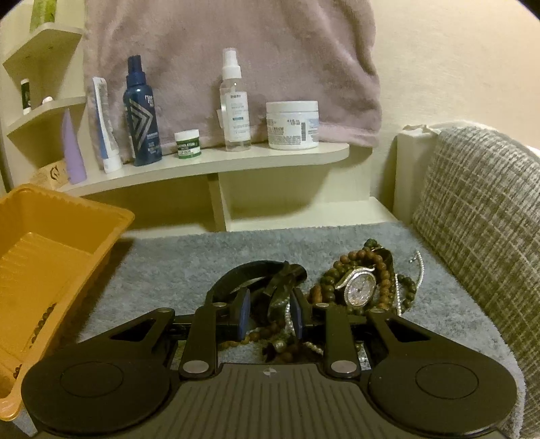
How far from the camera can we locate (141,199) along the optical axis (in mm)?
358

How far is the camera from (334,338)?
0.068m

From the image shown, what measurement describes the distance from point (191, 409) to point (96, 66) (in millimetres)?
415

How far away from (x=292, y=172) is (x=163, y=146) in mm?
189

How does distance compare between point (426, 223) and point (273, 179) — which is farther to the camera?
point (273, 179)

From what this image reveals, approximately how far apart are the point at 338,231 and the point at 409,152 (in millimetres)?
196

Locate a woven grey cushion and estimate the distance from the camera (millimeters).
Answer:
(473, 220), 184 millimeters

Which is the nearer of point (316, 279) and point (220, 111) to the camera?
point (316, 279)

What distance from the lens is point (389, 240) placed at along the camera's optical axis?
0.266m

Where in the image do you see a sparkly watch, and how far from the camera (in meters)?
[361,287], 0.177 meters

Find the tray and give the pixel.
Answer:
(51, 243)

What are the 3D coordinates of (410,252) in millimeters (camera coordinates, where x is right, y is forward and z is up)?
(154, 242, -23)

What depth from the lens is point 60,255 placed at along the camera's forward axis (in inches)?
9.39

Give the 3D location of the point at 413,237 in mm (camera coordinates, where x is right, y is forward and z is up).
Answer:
(172, 265, -8)

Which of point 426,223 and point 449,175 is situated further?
point 426,223

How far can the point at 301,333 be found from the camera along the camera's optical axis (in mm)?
84

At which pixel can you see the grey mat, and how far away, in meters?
(189, 257), 0.265 meters

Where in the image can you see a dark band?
(277, 290)

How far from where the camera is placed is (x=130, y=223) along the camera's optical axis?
0.838 feet

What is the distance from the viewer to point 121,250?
0.937ft

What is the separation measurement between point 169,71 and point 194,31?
6.5 centimetres

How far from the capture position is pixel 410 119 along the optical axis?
35.6cm

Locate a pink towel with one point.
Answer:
(236,51)
